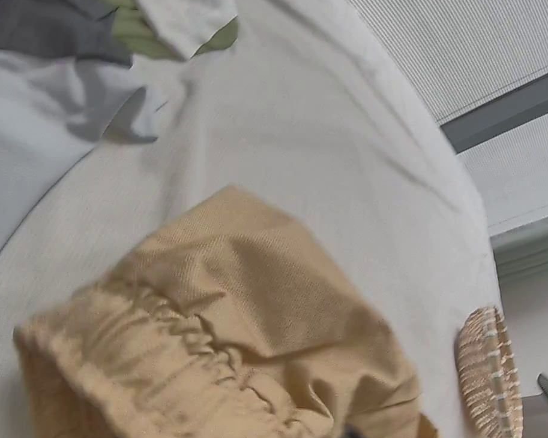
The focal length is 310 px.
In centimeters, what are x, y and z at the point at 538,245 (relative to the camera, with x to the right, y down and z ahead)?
(149.6, 10.7, 140.4)

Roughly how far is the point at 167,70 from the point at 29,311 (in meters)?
0.225

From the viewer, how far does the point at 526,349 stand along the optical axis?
4.532 ft

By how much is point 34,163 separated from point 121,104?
0.217 feet

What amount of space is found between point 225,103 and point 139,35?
0.101 meters

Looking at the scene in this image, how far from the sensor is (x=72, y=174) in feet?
0.584

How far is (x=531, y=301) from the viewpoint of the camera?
1.506m

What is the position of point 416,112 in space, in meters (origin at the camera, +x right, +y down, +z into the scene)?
(0.451, -0.352, 0.927)

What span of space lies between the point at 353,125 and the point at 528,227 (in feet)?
5.239

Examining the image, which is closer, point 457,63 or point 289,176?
point 289,176

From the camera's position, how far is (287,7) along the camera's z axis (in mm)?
486

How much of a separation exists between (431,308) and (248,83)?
43.0 cm

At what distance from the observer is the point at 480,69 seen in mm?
1096

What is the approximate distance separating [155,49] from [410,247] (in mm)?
442

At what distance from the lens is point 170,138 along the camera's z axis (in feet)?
0.784

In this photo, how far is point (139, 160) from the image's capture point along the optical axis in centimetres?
21.5

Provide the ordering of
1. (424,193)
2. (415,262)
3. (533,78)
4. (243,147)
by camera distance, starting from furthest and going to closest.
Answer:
(533,78), (424,193), (415,262), (243,147)

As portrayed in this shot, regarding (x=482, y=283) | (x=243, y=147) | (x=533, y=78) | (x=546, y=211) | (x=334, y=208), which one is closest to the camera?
(x=243, y=147)

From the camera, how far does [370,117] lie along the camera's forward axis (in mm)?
547

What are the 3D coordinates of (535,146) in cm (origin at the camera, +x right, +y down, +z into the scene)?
(119.7, -37.8, 115.6)

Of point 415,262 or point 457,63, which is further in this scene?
point 457,63

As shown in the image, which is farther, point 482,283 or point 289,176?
point 482,283

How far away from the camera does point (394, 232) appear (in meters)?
0.449
